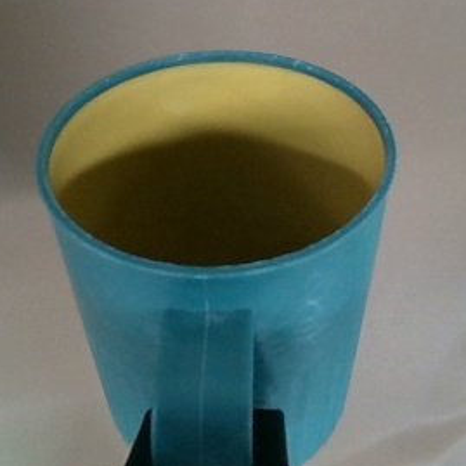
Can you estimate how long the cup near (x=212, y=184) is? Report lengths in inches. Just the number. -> 4.5
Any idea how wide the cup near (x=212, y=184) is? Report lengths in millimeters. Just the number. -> 71
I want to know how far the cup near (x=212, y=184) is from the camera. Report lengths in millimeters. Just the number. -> 203
